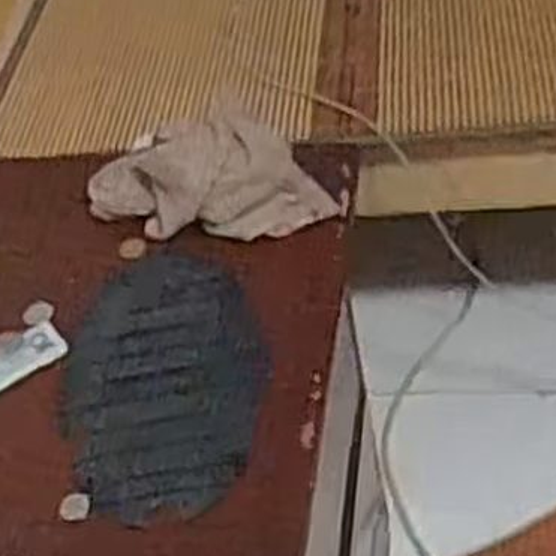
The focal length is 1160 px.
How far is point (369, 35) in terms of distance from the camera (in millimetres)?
1175

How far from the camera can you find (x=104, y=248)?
824 mm

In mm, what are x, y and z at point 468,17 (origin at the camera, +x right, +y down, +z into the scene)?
(191, -261, 1154)

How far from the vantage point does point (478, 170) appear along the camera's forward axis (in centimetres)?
106.2

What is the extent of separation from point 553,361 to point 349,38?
41.3cm

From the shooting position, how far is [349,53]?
117.9 centimetres

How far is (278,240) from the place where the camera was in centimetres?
80.8

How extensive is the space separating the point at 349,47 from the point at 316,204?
41.0 cm

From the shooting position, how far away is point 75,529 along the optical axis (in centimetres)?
66.7

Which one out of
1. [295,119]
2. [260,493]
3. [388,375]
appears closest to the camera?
[260,493]

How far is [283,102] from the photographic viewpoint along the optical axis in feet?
3.47

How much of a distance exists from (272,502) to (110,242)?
249 millimetres

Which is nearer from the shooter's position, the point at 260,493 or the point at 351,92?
the point at 260,493

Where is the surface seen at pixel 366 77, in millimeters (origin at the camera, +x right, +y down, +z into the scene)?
(91, -207, 1187)

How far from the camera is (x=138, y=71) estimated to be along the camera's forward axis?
113.2 centimetres

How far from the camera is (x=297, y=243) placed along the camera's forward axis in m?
0.81

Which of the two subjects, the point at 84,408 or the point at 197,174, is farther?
the point at 197,174

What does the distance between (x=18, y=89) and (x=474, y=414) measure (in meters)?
0.58

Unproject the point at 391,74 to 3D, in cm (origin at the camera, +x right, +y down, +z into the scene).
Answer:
(11.7, -20.9, 118.2)

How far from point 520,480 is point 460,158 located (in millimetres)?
375

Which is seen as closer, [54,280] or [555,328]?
[54,280]

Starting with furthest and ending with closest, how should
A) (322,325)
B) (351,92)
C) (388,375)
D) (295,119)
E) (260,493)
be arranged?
1. (388,375)
2. (351,92)
3. (295,119)
4. (322,325)
5. (260,493)

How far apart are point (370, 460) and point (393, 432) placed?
8.3cm
